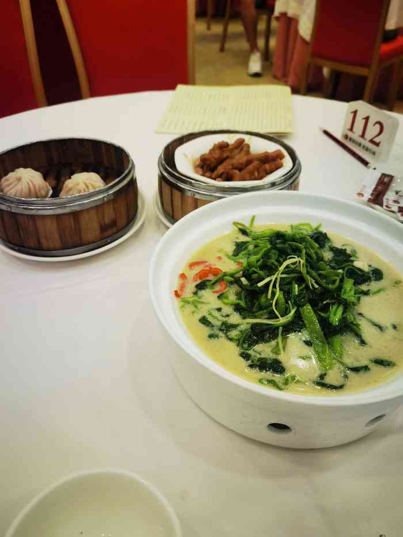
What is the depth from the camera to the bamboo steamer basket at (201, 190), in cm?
53.5
